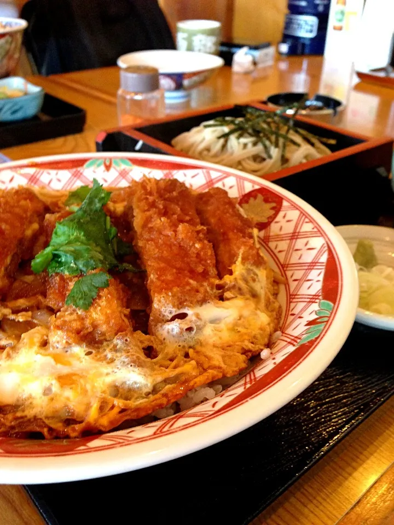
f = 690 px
Query: Let me know the depth of the patterned bowl with blue rim at pixel (175, 68). Report lengths in inches. Digits only.
Result: 40.1
Query: How far from the camera would you say the surface at (42, 4) is? Report lengths in inches. Digits only.
Result: 48.8
Query: Estimate depth: the surface at (67, 20). Report lengths in inches. Digits only.
Result: 49.2
Query: Measured from the camera, is the green and white cup farther than the soba noodle? True or false?
Result: true
Query: Tell me how far it is between the soba noodle at pixel (247, 149) and the patterned bowl with blue rim at pixel (175, 68). Report lengths in inches. Digits only.
Result: 13.3
Query: Estimate, in the real 3D scene, the distance from the surface at (41, 346) to the green and white cup at pixel (199, 36). Report lengths in inches. Digits only.
Result: 30.6
